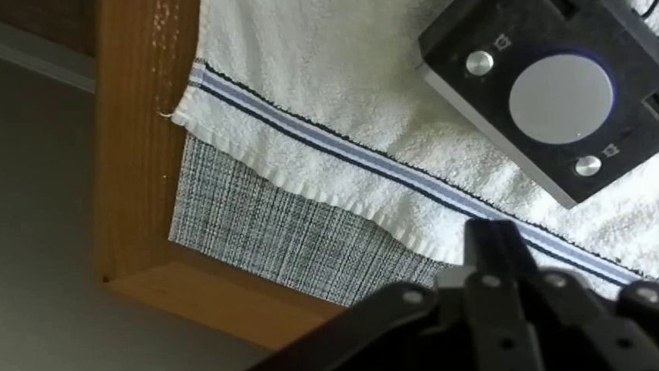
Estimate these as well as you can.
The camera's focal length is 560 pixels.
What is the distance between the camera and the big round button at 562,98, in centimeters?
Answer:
The depth is 20.8 cm.
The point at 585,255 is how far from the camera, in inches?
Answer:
Depth: 13.0 in.
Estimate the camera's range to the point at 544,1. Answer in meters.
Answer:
It's 0.194 m away.
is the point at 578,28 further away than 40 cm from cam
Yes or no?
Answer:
No.
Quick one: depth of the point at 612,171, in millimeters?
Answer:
The camera is 225 mm from the point at 612,171.
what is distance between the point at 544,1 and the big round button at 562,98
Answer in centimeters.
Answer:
Approximately 3.8 cm.
